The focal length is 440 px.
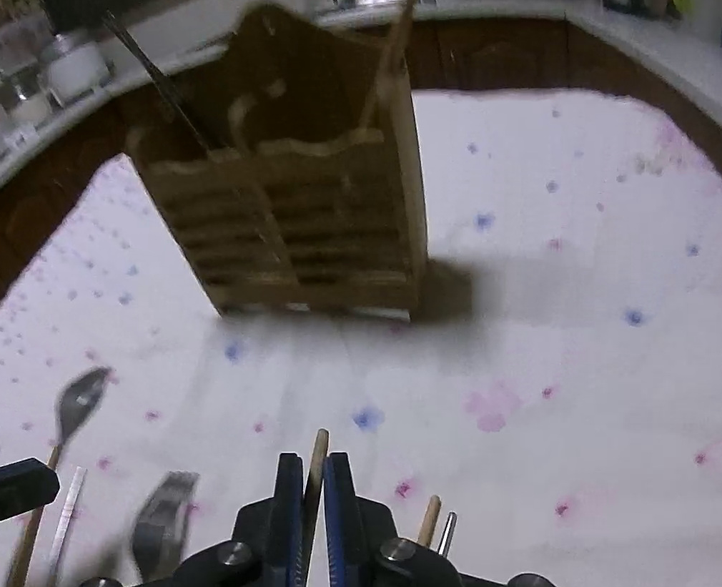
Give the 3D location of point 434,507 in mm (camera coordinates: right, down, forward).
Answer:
(35, 95, 180)

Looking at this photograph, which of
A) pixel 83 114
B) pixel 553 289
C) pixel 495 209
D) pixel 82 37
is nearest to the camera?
pixel 553 289

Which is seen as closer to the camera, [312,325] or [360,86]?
[360,86]

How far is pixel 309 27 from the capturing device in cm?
21.9

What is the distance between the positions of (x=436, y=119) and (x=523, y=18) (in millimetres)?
901

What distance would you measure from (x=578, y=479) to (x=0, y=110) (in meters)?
1.80

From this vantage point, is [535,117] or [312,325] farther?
[535,117]

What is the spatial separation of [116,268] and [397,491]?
0.34m

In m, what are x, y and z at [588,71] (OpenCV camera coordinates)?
(0.602, -0.591, 0.931)

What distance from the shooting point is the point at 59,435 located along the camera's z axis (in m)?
0.24

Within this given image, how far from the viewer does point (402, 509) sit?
18.3 centimetres

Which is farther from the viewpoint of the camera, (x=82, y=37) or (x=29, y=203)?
(x=82, y=37)

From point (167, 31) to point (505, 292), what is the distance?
2046 mm

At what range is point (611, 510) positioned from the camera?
161mm

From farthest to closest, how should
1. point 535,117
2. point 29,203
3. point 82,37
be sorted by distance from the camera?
1. point 82,37
2. point 29,203
3. point 535,117

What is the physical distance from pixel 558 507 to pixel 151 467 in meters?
0.22

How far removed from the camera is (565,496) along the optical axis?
172mm

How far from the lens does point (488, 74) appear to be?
46.04 inches

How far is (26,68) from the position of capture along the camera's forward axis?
1443 millimetres

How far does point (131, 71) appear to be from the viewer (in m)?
1.51

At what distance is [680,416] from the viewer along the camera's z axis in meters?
0.18

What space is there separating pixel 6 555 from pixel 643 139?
0.69 meters

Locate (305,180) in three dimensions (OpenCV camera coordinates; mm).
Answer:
(-27, -57, 217)
